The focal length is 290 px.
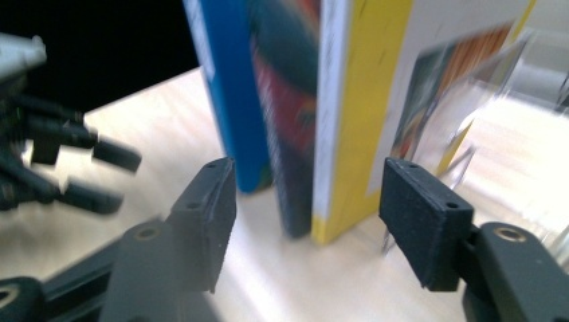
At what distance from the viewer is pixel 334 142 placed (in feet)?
0.573

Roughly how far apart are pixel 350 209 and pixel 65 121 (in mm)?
264

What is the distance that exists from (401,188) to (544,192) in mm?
284

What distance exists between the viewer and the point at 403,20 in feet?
0.487

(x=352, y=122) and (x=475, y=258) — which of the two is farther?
(x=352, y=122)

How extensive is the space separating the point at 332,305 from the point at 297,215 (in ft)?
0.235

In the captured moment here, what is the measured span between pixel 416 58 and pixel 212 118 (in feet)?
0.974

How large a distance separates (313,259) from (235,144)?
117 mm

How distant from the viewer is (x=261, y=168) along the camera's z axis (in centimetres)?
28.1

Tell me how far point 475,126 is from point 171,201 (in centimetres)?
36.4

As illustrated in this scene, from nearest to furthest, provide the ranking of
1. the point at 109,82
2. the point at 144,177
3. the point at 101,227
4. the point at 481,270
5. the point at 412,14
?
the point at 481,270 → the point at 412,14 → the point at 101,227 → the point at 144,177 → the point at 109,82

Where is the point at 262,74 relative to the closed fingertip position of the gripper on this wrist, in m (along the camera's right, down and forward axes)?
(-0.020, -0.052, 0.042)

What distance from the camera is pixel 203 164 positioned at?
34.4cm

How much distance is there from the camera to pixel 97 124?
42.1cm

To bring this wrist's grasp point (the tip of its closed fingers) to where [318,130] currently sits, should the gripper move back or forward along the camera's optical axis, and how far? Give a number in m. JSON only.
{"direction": "forward", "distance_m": 0.065}

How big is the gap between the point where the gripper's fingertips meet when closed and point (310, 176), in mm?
104

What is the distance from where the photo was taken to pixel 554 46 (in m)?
1.115

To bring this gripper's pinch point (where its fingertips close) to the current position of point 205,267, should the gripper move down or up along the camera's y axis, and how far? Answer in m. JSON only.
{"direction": "down", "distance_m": 0.021}

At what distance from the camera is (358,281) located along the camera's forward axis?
0.754ft

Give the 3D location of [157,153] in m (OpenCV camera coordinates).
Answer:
(-0.158, -0.009, 0.363)

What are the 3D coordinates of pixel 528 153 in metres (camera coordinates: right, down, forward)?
(0.263, -0.007, 0.312)

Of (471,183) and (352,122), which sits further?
(471,183)

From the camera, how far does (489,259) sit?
0.060 metres

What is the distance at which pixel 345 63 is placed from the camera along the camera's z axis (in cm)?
14.3

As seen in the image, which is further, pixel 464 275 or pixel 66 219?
pixel 66 219

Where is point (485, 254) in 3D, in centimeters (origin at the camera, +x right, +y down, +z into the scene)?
(4.3, 2.0, 6.2)

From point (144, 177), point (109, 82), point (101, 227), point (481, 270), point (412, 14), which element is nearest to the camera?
point (481, 270)
